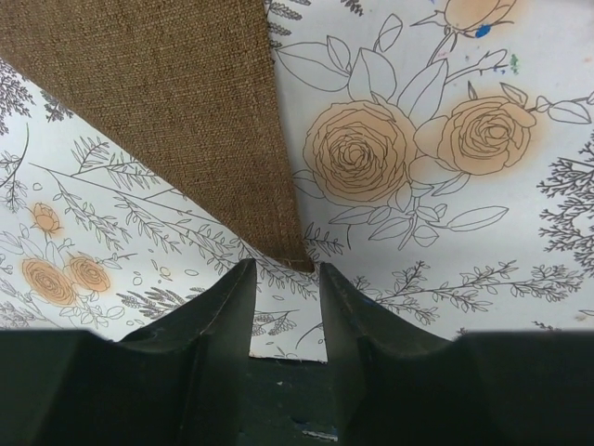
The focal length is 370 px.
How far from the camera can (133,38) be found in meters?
0.128

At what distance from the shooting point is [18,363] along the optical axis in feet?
0.104

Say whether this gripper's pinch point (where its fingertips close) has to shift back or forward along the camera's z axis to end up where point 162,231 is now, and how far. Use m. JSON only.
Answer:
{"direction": "forward", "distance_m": 0.029}

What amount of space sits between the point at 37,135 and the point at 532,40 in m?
0.198

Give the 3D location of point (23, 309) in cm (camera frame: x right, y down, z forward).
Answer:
(-19.3, 6.0, 26.1)

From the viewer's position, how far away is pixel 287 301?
0.181 m

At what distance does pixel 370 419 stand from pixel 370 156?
0.092 m

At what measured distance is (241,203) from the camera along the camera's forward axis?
0.152m

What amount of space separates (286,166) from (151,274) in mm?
107

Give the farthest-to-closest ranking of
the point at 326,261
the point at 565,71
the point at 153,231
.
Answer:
1. the point at 153,231
2. the point at 326,261
3. the point at 565,71

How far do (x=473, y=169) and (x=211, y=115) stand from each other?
0.095m

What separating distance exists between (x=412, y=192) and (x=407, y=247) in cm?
2.4

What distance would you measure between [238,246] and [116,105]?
0.255 ft

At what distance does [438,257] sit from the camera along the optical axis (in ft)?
0.472

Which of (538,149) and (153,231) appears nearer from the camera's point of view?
(538,149)

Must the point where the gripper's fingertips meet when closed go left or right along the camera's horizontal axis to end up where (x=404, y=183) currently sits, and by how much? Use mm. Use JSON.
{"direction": "right", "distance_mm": 43}

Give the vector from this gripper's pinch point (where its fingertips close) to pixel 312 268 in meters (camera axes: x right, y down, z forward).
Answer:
(0.011, 0.001, 0.014)

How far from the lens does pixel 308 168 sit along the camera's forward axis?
0.139m

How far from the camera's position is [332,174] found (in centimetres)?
13.8

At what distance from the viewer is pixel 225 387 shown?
7.4 cm

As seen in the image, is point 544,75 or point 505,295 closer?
point 544,75

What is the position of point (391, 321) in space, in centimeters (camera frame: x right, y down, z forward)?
(2.4, 2.2, 8.6)

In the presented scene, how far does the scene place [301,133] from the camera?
0.436 feet

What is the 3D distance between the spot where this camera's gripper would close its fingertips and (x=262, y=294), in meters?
0.039

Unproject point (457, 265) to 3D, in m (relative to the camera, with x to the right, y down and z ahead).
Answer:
(0.066, 0.015, 0.143)

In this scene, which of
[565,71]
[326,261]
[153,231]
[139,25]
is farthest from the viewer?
[153,231]

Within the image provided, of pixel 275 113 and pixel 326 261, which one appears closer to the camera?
pixel 275 113
